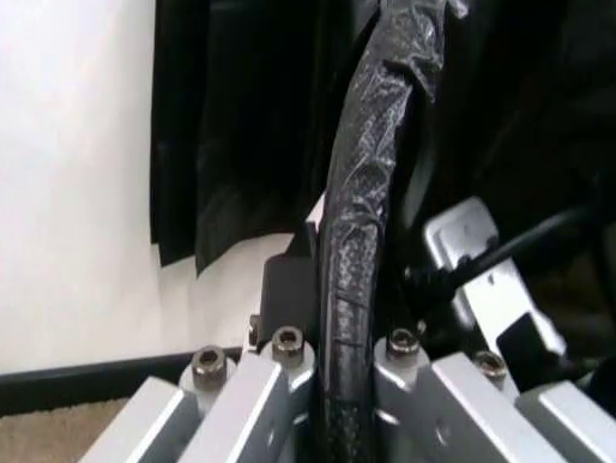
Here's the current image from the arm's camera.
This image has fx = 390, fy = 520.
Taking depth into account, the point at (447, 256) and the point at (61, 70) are 37.9 centimetres apart.
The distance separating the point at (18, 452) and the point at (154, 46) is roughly 41.5 centimetres.
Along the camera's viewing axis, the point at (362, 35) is 39.1 centimetres out.
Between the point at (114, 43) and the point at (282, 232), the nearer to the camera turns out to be the point at (114, 43).
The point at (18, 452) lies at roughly 46.0 centimetres from the camera.
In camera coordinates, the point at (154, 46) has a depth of 39.2 centimetres.
